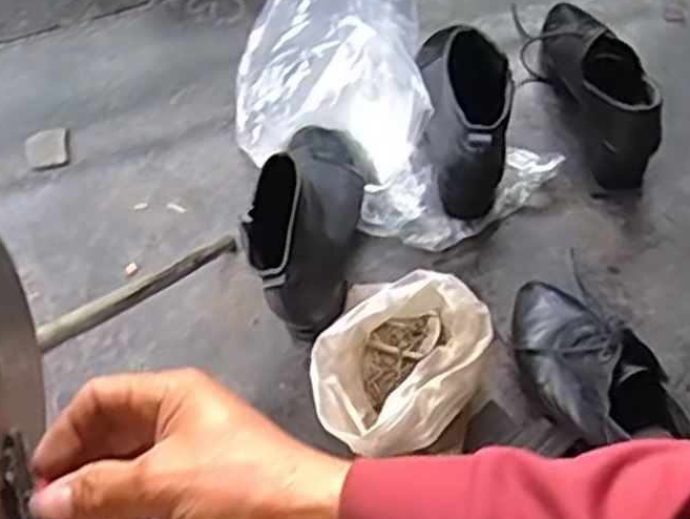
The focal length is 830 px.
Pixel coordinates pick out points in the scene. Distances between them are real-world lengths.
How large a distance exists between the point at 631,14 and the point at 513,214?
10.20 inches

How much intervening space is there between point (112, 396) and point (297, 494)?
0.101 m

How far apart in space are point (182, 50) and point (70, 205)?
20.8 centimetres

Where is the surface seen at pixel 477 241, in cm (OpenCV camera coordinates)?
(12.4, -1.7, 79.0)

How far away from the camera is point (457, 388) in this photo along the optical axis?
27.14 inches

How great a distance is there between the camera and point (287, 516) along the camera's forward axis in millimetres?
324

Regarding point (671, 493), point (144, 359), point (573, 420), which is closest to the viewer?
point (671, 493)

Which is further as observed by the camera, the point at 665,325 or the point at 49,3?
the point at 49,3

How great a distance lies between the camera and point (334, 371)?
0.679 m

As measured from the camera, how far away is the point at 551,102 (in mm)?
842

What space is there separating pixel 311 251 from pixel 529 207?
9.42 inches

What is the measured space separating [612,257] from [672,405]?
6.89 inches

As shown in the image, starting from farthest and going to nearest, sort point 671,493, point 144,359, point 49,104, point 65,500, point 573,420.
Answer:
point 49,104
point 144,359
point 573,420
point 65,500
point 671,493

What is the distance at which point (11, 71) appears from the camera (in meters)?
0.869

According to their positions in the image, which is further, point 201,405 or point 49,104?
point 49,104

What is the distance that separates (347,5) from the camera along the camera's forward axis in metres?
0.766

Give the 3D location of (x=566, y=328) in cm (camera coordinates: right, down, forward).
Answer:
(18.5, 5.7, 71.1)

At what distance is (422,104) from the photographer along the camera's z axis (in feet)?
2.605

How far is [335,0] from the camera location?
78.2 centimetres

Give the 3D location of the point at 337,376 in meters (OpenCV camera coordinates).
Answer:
(-0.006, 0.095, 0.678)

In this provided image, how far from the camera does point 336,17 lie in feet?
2.490

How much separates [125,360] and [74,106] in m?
0.282

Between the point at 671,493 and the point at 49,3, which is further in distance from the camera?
the point at 49,3
